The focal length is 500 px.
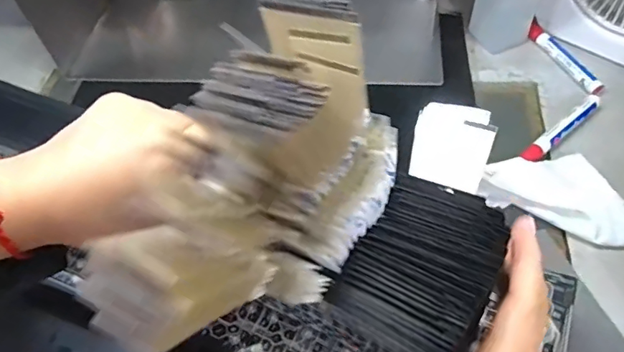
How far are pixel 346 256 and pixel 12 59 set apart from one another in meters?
0.66

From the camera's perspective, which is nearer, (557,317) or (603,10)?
(557,317)

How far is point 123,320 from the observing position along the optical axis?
0.536 feet

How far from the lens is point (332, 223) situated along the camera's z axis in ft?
0.78

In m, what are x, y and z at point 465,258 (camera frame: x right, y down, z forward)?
(0.078, 0.042, 0.252)

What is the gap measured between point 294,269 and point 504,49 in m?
0.50

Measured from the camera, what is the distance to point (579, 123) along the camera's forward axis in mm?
531

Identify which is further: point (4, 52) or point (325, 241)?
point (4, 52)

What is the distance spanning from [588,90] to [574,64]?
40 millimetres

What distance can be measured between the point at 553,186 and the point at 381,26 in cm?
36.1

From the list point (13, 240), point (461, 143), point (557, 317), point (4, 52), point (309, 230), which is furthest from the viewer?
point (4, 52)

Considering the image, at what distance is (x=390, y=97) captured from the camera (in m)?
0.58

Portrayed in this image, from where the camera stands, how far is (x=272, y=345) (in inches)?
14.44

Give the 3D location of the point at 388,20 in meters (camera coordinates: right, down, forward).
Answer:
(0.110, -0.223, 0.715)

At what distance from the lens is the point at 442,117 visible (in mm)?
415

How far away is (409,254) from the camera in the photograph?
260 mm

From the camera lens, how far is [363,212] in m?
0.25

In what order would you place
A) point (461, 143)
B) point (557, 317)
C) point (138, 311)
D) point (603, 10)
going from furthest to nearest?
point (603, 10) → point (461, 143) → point (557, 317) → point (138, 311)

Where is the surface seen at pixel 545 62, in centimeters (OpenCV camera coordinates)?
(27.4, -13.3, 58.4)

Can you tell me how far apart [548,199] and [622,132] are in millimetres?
139

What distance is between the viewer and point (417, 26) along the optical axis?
70.5 centimetres

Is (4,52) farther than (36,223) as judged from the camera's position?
Yes

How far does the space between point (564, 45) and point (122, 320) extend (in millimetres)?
602
